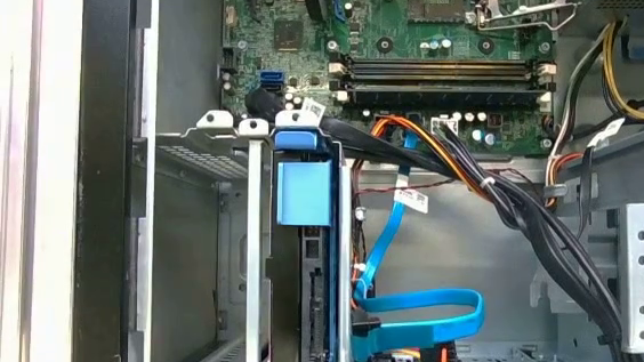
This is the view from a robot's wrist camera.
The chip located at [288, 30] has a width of 21 mm.
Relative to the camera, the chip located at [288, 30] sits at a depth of 332 mm.
